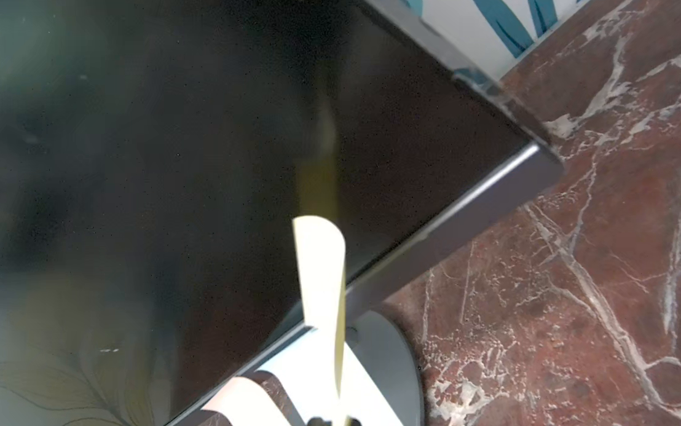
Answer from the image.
- Point column 370, row 117 is how far from the camera?
- 9.9 centimeters.
- Next: point column 182, row 417 or point column 265, row 171, which is closer to the camera?
- Point column 265, row 171.
- point column 372, row 423 further from lens than the dark screen @ column 72, row 95
Return a boolean.
- True
- What's the camera depth reading for point column 39, row 289?
- 14.5 centimeters.
- does point column 211, row 371 sit further than 40 centimeters away from the lens
Return a boolean.
- False
- Find the distance between point column 439, row 404 and the camera.
- 32.8 centimeters.
